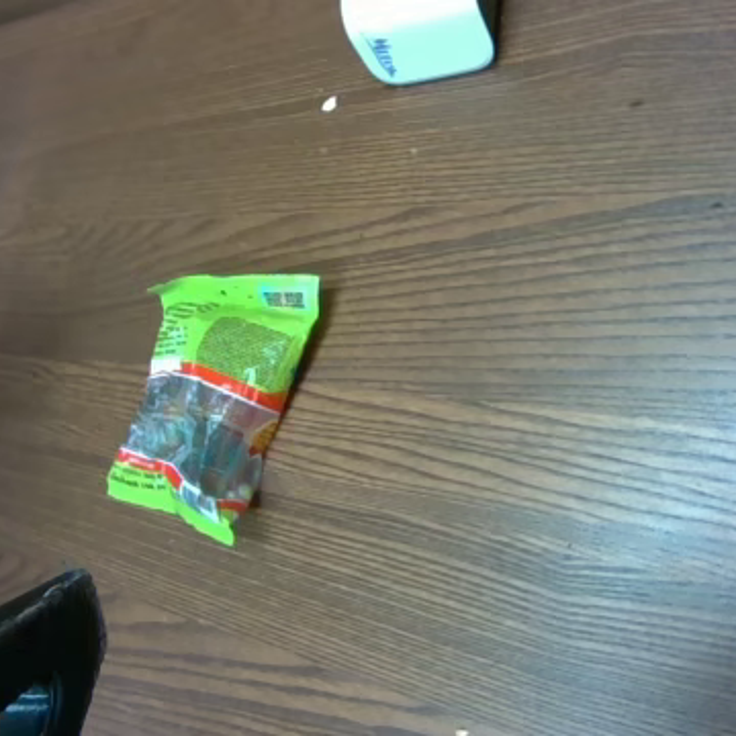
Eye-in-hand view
Forward distance along the approach axis, fingertips to the green packet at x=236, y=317? Roughly is fine.
33 centimeters
The green packet - right of the hand or not?
no
